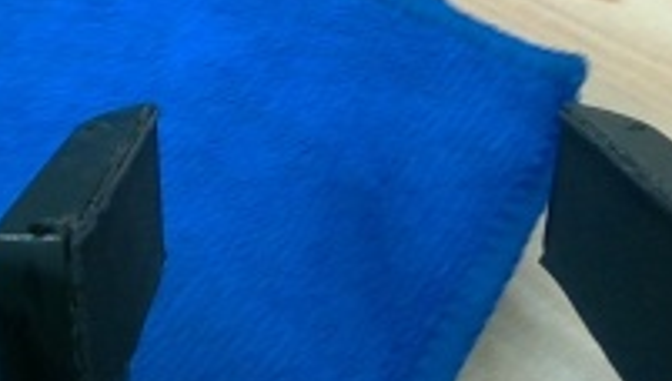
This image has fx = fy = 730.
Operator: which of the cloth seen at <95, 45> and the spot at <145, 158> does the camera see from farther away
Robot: the cloth seen at <95, 45>
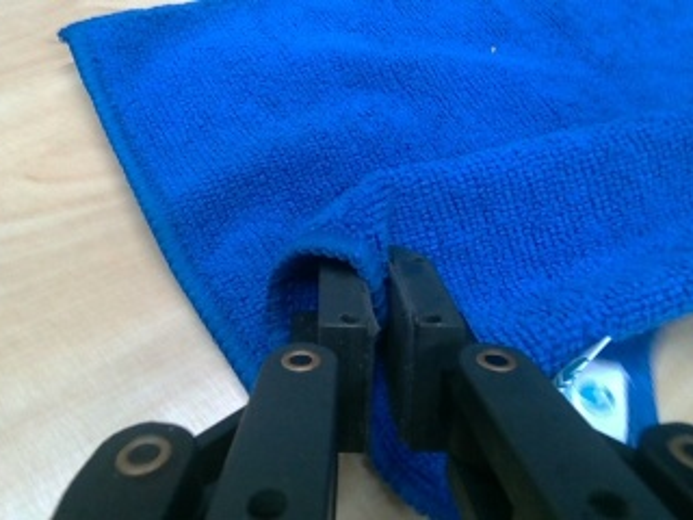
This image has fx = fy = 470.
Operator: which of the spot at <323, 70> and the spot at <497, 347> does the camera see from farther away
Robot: the spot at <323, 70>
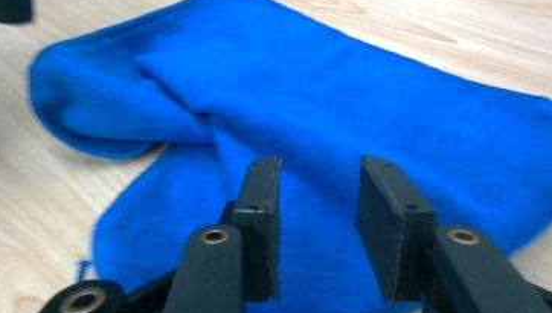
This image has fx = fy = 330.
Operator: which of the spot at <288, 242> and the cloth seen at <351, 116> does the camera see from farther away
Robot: the cloth seen at <351, 116>
